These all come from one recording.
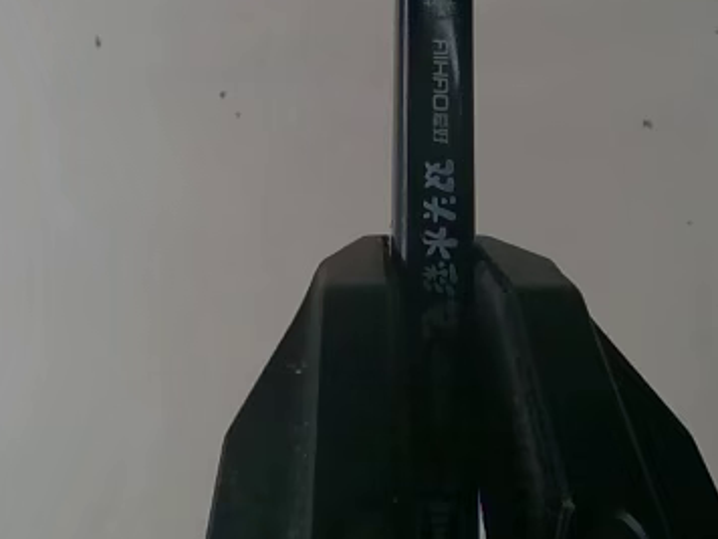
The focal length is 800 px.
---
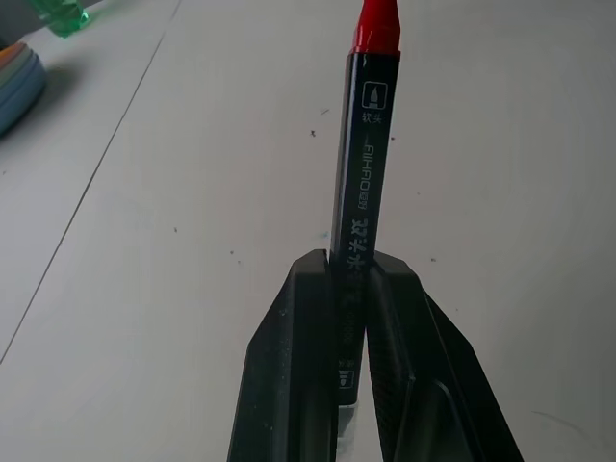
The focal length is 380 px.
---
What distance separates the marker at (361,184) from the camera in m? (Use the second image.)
approximately 0.082 m
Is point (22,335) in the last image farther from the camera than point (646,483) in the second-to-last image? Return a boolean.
true
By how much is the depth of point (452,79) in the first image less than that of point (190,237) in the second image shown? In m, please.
0.103 m
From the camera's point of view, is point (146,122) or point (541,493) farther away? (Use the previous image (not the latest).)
point (146,122)
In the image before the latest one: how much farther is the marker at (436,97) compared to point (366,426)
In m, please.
approximately 0.025 m
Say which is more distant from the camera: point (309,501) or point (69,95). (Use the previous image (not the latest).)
point (69,95)
